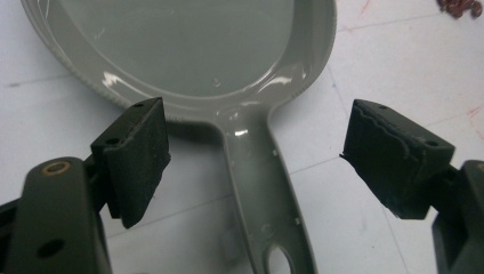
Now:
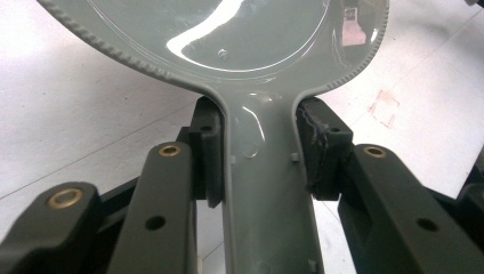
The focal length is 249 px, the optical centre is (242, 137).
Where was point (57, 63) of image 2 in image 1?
out of view
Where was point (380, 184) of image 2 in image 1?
on the gripper
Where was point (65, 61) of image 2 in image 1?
out of view
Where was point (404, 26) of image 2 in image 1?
out of view
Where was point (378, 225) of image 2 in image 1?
on the gripper
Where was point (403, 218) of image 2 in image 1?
on the gripper
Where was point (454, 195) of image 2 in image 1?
out of view
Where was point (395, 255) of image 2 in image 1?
on the gripper
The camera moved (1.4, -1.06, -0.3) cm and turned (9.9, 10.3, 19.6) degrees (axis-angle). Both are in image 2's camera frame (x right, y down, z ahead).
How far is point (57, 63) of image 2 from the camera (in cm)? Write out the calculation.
Match in image 1: out of view, so can't triangulate
Depth ≈ 17.5 cm
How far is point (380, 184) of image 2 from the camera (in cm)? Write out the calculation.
Match in image 1: it moves with the camera, so can't triangulate
Depth ≈ 6.5 cm
